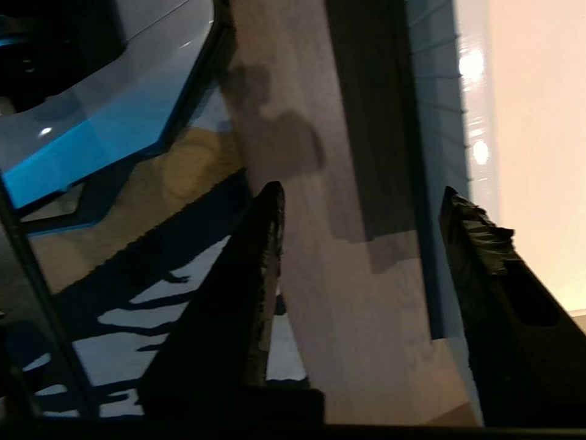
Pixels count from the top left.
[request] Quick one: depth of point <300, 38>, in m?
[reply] 0.612 m
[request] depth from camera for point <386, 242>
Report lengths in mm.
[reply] 712 mm
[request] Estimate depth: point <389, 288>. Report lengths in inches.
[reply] 29.3 in
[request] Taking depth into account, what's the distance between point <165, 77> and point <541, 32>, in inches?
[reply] 13.7 in
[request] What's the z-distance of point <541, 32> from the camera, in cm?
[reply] 31.2 cm
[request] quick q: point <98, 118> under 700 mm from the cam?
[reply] yes
